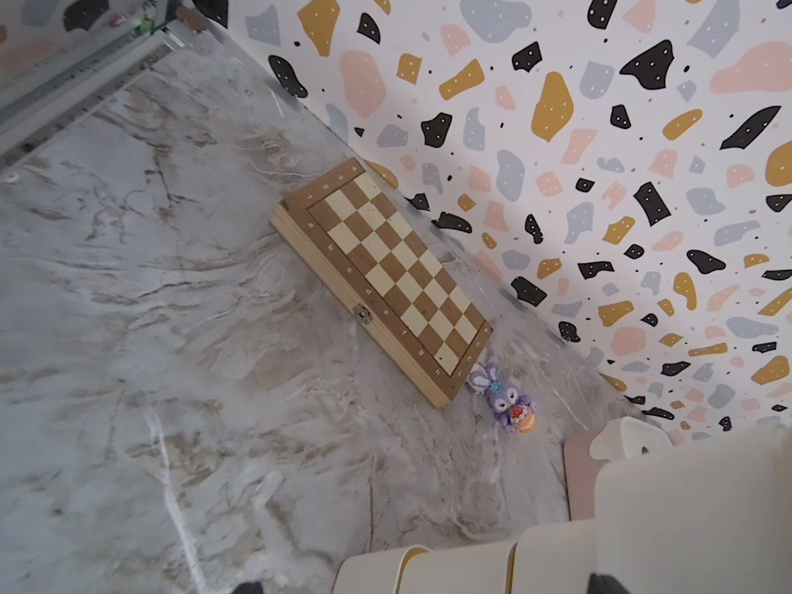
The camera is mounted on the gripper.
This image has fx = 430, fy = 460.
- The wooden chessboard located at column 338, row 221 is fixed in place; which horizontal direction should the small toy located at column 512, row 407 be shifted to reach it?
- left
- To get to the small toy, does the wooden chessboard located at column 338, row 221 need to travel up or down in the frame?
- down
